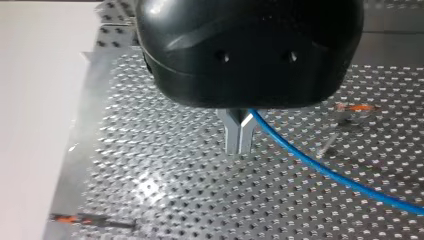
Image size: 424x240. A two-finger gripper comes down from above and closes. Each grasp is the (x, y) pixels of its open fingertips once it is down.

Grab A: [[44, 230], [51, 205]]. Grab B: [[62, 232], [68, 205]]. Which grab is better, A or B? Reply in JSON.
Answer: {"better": "B", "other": "misses"}

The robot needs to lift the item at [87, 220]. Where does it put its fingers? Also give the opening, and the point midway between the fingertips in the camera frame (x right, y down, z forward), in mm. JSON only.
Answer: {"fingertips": [[77, 233], [84, 206]], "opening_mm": 32, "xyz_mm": [-165, 111, 375]}

